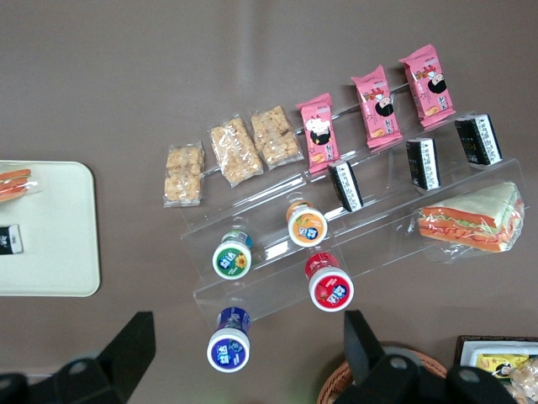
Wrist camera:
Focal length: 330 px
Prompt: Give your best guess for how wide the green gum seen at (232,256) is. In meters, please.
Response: around 0.053 meters

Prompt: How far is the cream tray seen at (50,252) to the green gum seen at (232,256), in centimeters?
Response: around 41.7 centimeters

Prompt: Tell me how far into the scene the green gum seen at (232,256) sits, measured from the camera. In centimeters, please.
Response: around 46.2 centimeters

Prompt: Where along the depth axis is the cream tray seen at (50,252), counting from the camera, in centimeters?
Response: around 63.0 centimeters

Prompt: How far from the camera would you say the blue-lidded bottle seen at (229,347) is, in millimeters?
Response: around 414 millimeters

